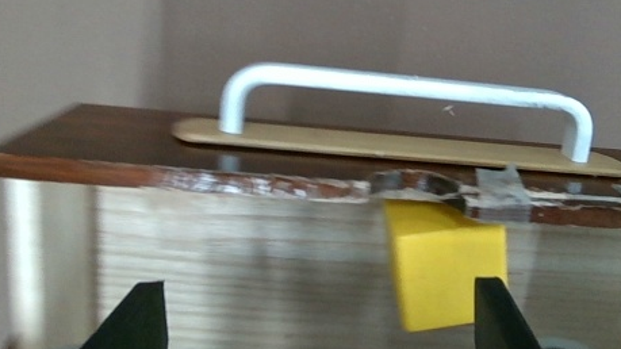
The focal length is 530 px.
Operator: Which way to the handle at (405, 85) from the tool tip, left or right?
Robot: It's right for the handle at (405, 85).
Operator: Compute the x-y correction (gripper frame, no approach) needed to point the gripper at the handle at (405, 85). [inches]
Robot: Go 1.3 inches right and 2.3 inches up.
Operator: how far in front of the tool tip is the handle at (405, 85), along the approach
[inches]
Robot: Estimated 2.8 inches.
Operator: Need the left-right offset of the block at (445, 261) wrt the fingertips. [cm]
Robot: Close to 5.0 centimetres right.
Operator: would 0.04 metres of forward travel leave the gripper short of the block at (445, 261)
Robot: Yep
